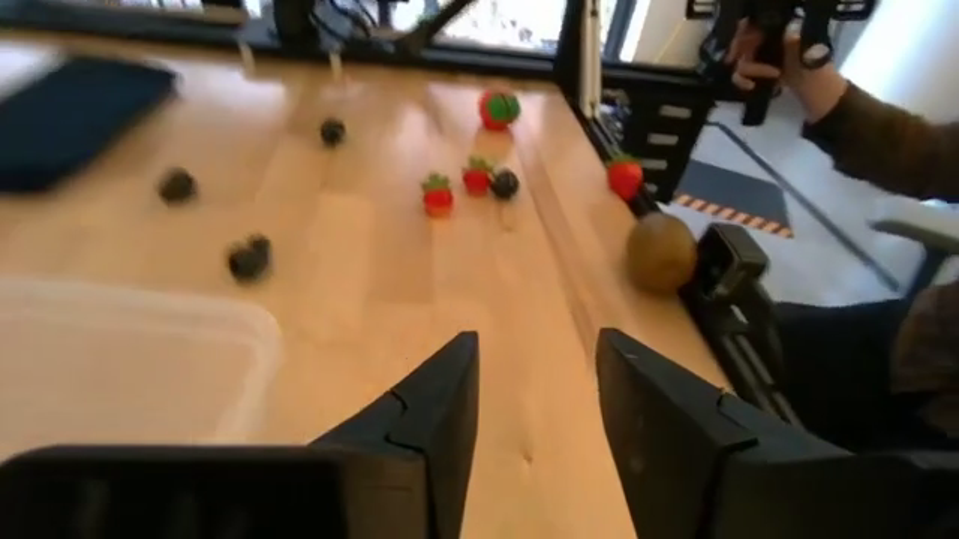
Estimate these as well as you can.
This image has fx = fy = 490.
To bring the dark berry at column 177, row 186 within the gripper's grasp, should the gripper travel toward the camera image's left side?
yes
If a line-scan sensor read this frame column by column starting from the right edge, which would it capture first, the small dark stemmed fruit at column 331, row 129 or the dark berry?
the small dark stemmed fruit
